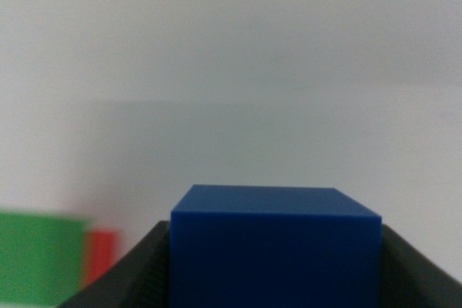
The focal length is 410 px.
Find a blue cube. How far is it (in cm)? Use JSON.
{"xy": [276, 246], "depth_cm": 10.4}
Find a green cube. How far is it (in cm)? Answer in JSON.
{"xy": [20, 257], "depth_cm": 21.8}
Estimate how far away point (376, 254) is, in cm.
10.6
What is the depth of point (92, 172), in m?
0.32
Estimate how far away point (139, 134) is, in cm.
32.8
